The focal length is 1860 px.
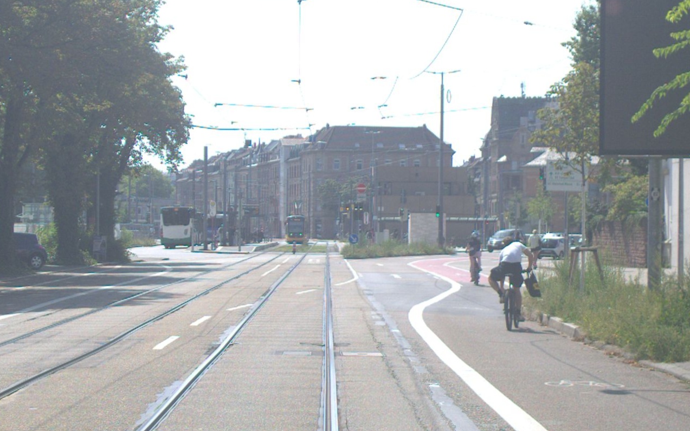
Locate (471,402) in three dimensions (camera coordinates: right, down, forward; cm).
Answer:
(116, 170, 1710)

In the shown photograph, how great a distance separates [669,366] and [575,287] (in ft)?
35.7

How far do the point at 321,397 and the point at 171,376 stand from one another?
105 inches

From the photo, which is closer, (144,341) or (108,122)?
(144,341)

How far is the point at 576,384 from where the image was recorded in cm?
1964

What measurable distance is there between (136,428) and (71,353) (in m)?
8.66

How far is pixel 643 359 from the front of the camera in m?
24.1

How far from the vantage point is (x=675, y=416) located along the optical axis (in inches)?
634

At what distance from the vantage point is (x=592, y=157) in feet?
148

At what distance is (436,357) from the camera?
22.8 meters

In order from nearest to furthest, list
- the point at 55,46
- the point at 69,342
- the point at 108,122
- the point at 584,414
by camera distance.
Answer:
the point at 584,414, the point at 69,342, the point at 55,46, the point at 108,122

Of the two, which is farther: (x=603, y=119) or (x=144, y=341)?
(x=603, y=119)

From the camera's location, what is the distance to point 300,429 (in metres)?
14.6

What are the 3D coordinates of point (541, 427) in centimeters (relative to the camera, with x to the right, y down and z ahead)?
(156, 168, 1483)

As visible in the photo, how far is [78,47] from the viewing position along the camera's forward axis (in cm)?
5377

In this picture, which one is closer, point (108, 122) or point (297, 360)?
point (297, 360)

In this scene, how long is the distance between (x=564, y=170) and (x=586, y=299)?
12.7 m

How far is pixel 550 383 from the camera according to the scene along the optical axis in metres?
19.6

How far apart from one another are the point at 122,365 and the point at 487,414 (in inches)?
250

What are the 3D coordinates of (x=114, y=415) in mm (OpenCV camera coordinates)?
(-1930, 1664, 15498)

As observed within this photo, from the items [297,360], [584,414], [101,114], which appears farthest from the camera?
[101,114]

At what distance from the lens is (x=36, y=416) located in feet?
49.9

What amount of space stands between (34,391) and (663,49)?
15478 millimetres
